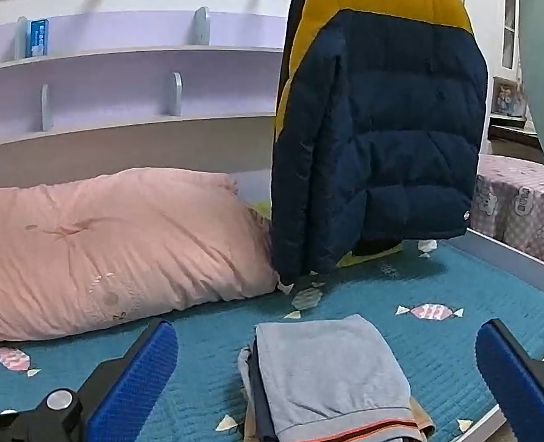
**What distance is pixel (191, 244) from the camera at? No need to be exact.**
~77 cm.

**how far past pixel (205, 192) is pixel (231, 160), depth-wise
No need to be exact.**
~43 cm.

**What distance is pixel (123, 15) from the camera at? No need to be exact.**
~104 cm.

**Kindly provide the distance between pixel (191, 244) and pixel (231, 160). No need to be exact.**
~64 cm.

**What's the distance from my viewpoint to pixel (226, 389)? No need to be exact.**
~61 cm.

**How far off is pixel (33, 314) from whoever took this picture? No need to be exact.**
~63 cm.

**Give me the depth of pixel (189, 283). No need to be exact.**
~76 cm.

